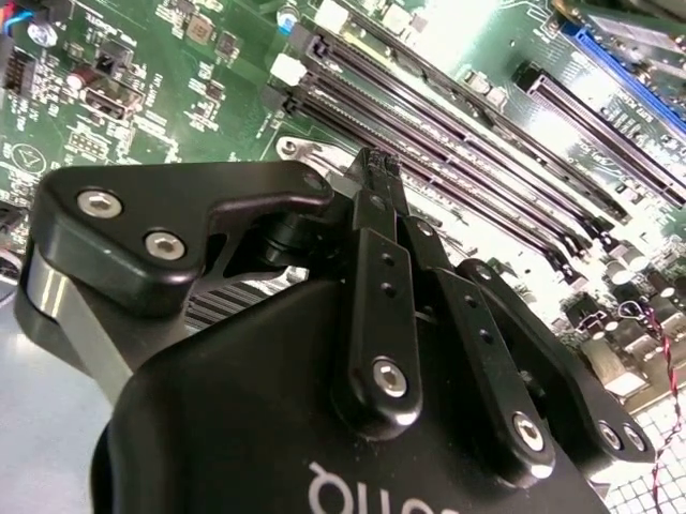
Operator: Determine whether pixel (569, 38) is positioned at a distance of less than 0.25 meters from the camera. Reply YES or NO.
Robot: YES
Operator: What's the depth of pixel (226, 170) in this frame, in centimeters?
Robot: approx. 10.1 centimeters
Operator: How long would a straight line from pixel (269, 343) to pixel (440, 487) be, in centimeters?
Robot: approx. 3.5 centimeters
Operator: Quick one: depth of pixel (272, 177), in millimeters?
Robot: approx. 109 millimeters
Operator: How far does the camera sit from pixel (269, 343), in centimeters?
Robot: approx. 7.1 centimeters
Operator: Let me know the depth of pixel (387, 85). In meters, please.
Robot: approx. 0.146 meters
